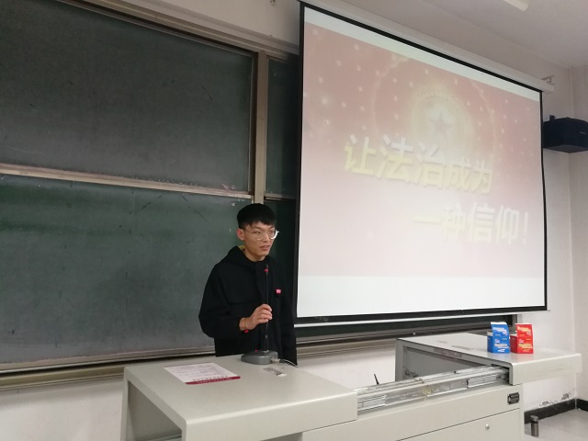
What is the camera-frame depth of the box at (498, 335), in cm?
238.9
